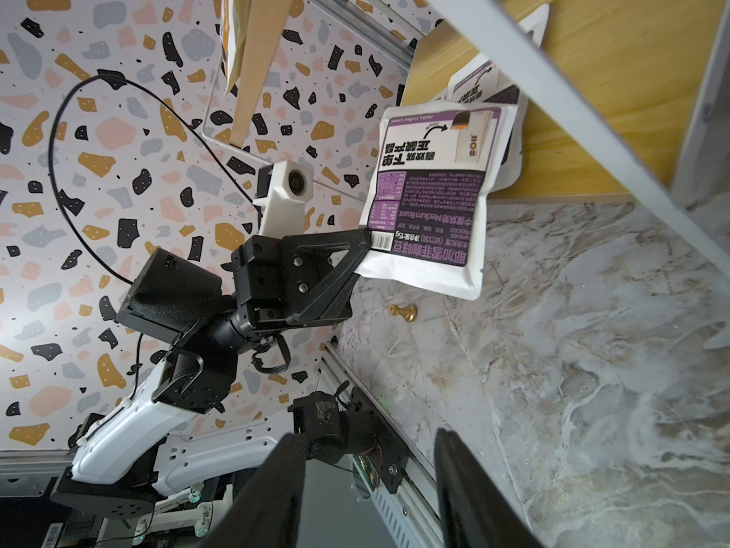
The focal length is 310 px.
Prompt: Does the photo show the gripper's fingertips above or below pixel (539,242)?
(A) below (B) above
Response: (A)

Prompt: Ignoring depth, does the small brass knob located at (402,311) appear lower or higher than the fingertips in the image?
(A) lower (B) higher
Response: (B)

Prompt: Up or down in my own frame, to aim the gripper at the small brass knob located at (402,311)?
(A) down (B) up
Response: (A)

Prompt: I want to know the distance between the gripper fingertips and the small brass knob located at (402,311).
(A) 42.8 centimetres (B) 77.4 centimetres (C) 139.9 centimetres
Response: (A)

